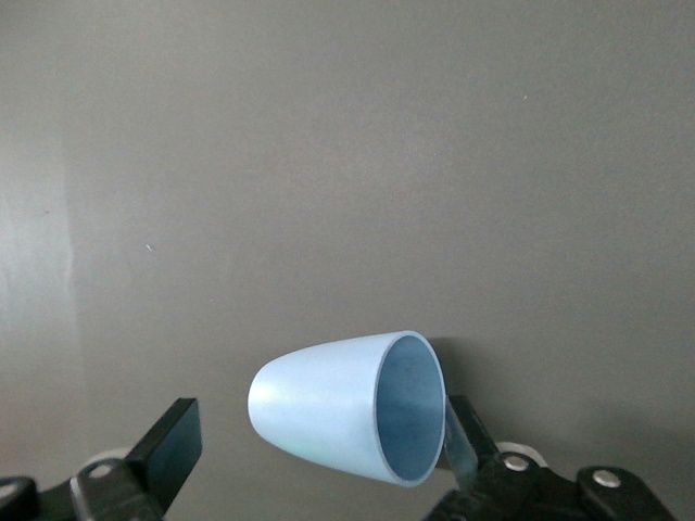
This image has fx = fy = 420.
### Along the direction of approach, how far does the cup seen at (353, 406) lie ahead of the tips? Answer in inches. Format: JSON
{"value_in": 1.3}

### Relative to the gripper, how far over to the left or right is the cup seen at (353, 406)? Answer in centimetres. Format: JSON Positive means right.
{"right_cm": 1.1}

